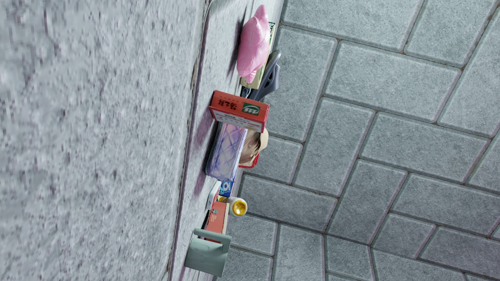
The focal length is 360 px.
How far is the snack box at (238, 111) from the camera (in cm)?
72.8
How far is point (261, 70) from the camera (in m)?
1.141
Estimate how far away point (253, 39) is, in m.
0.824
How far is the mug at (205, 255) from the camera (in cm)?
95.4
